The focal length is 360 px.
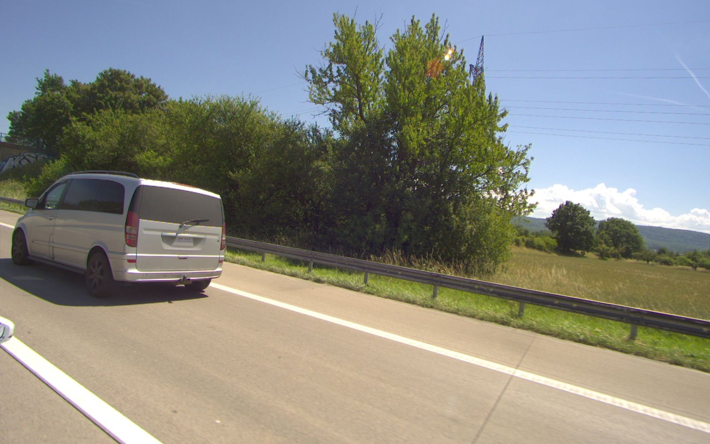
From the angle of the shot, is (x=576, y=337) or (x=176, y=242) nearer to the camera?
(x=176, y=242)

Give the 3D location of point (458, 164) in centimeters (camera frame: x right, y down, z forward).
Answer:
(483, -308, 1734)

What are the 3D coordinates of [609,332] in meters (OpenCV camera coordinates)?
(5.32, 2.03, 7.66)

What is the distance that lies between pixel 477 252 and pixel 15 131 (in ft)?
237

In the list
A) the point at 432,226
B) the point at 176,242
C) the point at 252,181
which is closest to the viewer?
the point at 176,242

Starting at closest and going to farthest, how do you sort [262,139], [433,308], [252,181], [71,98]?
[433,308] < [252,181] < [262,139] < [71,98]

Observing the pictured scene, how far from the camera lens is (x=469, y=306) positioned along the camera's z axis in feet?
28.0

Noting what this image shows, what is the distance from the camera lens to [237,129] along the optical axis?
21.3 meters

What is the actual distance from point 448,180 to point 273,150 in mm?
8545

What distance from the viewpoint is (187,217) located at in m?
4.82

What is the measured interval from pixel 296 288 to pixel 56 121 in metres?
51.7

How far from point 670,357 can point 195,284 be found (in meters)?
7.94

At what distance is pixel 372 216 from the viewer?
1567 centimetres

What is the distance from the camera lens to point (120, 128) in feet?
86.2

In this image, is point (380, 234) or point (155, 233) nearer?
point (155, 233)

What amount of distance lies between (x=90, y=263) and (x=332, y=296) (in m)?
4.56

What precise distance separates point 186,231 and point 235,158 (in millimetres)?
16844

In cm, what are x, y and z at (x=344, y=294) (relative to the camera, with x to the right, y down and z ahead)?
(-28, 145, 877)

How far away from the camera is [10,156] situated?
45802 mm

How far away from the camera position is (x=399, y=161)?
55.0 ft

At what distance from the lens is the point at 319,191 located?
20.6 m

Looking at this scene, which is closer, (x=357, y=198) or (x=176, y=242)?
(x=176, y=242)

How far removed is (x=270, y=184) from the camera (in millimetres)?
19827
